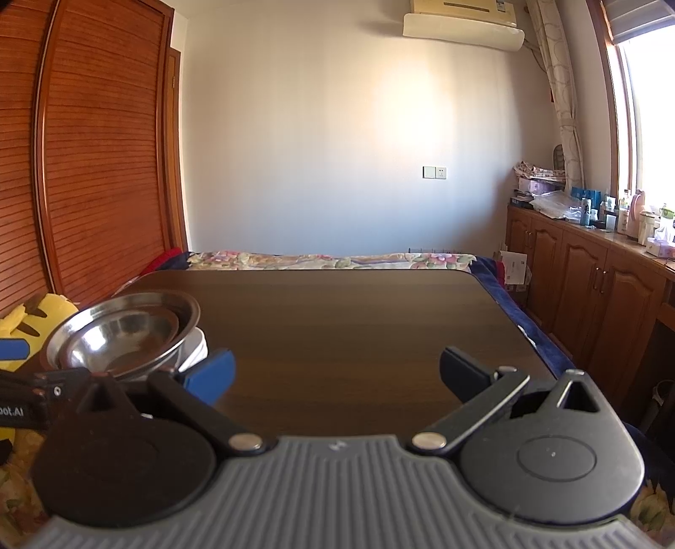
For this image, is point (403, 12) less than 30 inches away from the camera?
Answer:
no
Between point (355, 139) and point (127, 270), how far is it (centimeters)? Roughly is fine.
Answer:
166 centimeters
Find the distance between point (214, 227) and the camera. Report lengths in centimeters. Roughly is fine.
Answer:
233 centimeters
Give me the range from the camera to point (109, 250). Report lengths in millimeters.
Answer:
949 millimeters
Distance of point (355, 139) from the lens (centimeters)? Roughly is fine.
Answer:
203 centimeters
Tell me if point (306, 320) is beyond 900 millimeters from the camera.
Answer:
no
